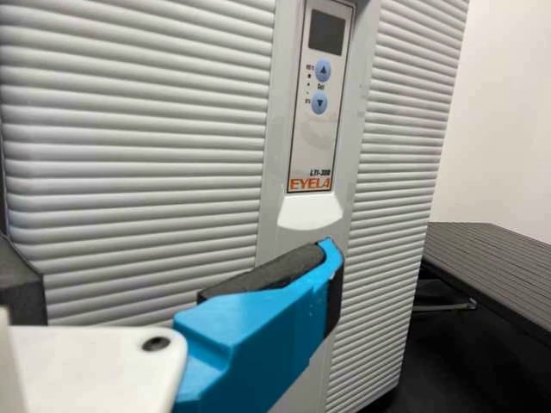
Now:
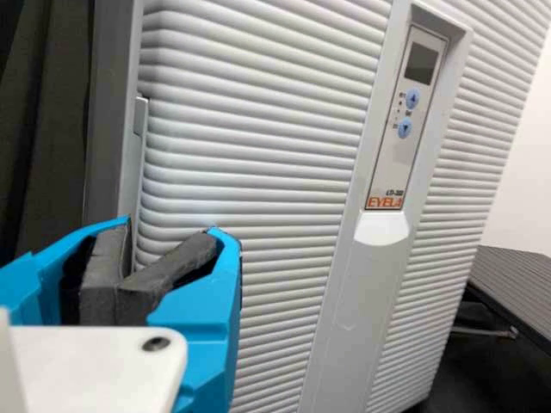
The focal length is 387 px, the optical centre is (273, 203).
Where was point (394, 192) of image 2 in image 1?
[319, 172]
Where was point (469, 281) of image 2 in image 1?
[424, 259]
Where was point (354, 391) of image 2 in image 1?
[311, 391]
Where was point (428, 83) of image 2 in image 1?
[338, 52]
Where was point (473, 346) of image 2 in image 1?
[439, 324]
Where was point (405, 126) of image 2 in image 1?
[320, 101]
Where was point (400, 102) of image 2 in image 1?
[309, 75]
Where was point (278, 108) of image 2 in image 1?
[166, 88]
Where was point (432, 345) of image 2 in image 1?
[393, 330]
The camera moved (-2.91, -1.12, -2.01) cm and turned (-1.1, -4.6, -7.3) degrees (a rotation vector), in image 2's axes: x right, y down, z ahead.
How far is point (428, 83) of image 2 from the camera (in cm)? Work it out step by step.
In image 1: (338, 52)
Lens distortion: small
With the camera's turn undone = (338, 52) rotated by (1.1, 4.6, 7.3) degrees = (391, 52)
Parallax in x = 391 - 428 = -37 px
Pixels from centre = 391 - 273 = 118 px
Depth = (focal length * move right - pixels from centre * move ahead) / parallax = (387 * (-2.91) - 118 * (-2.01)) / (-37) = (-1126.17 - (-237.18)) / (-37) = -888.99 / (-37) = 24.0 cm
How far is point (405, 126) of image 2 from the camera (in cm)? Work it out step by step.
In image 1: (320, 101)
Lens distortion: small
With the camera's turn undone = (320, 101) rotated by (1.1, 4.6, 7.3) degrees = (366, 100)
Parallax in x = 366 - 405 = -39 px
Pixels from centre = 366 - 273 = 93 px
Depth = (focal length * move right - pixels from centre * move ahead) / parallax = (387 * (-2.91) - 93 * (-2.01)) / (-39) = (-1126.17 - (-186.93)) / (-39) = -939.24 / (-39) = 24.1 cm
